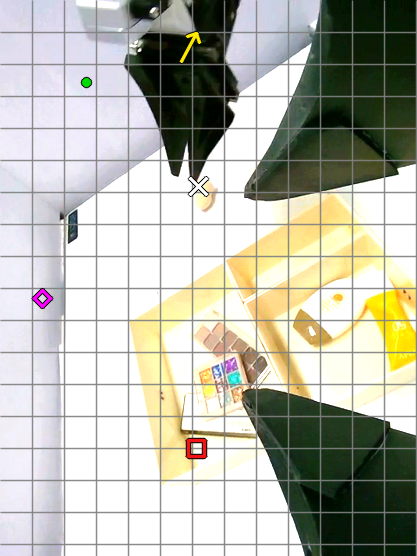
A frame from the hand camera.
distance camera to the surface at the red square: 43 cm
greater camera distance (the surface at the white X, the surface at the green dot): the surface at the green dot
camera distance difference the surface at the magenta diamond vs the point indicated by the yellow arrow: 42 cm
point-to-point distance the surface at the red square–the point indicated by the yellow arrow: 44 cm
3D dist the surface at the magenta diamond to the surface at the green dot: 46 cm
